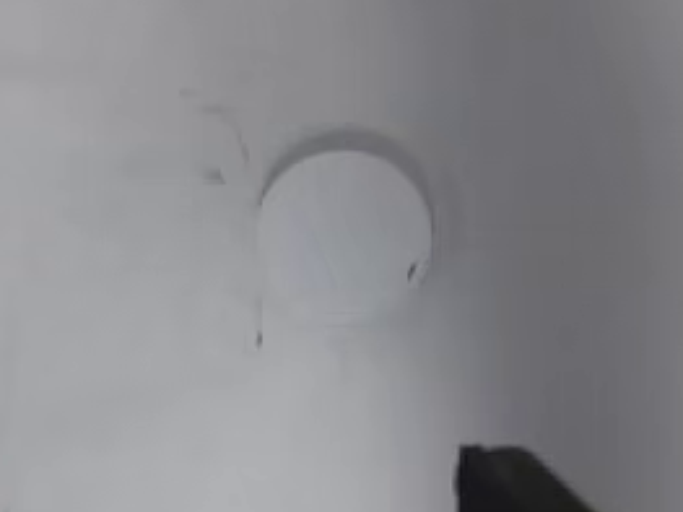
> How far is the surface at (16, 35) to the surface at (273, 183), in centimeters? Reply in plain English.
Just about 6.6 centimeters.
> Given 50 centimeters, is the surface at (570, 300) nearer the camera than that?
Yep.
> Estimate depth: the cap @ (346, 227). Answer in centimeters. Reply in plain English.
About 27.9 centimeters from the camera.
